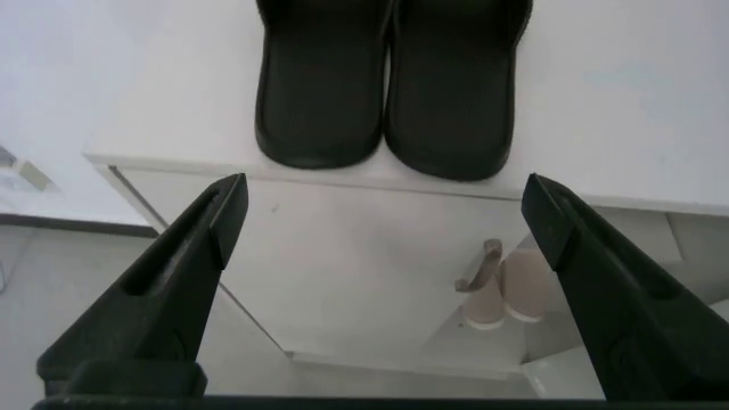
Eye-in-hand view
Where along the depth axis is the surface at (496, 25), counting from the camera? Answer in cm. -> 26.6 cm
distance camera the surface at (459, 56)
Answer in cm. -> 25.6 cm
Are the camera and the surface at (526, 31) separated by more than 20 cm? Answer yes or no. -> Yes
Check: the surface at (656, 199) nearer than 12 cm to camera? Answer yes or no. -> No
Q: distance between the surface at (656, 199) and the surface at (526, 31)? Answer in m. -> 0.165 m
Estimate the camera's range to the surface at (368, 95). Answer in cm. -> 24.4 cm
